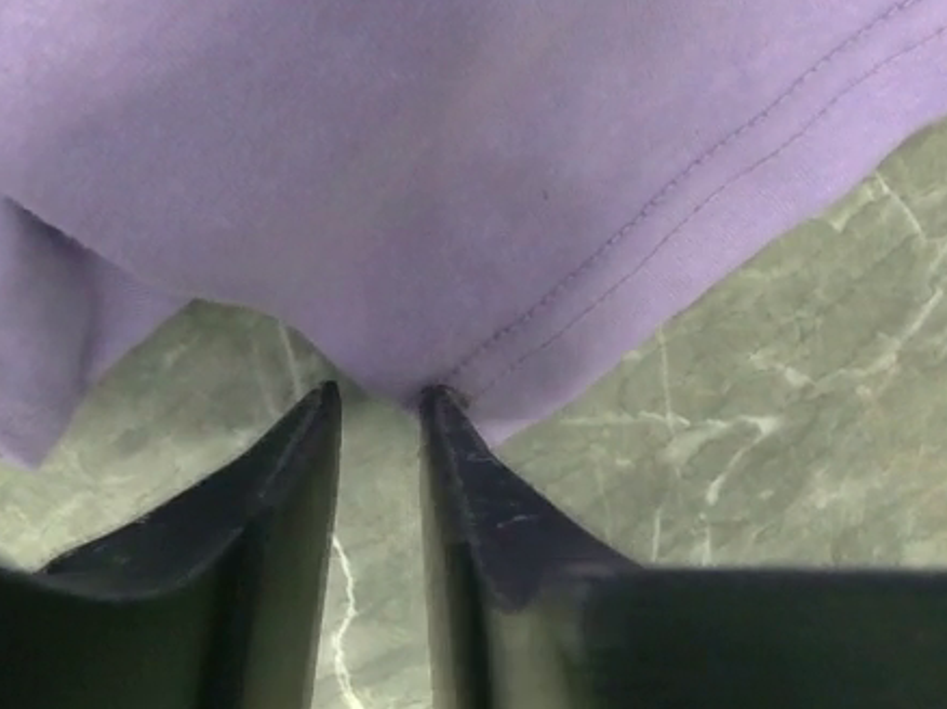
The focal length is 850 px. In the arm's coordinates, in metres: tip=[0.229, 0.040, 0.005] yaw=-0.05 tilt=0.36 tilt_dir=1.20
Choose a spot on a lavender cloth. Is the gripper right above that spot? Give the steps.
Lavender cloth: at (435, 61)
Going straight down, the gripper lands at: (375, 399)
Gap right in the picture ≈ 0.007 m
Gap up in the picture ≈ 0.063 m
Picture right, in the arm's axes = (cos(yaw), sin(yaw)) = (cos(-0.05), sin(-0.05)) = (0.999, -0.050)
Picture up, in the arm's axes = (-sin(yaw), cos(yaw)) = (0.050, 0.999)
Move = gap right · picture right + gap up · picture up = 0.007 · (0.999, -0.050) + 0.063 · (0.050, 0.999) = (0.010, 0.063) m
Target = tip + move = (0.229, 0.040) + (0.010, 0.063) = (0.239, 0.103) m
Distance to move = √(0.010² + 0.063²) = 0.064 m
Lined up (within 0.02 m)? 0.064 ≥ 0.02, so no
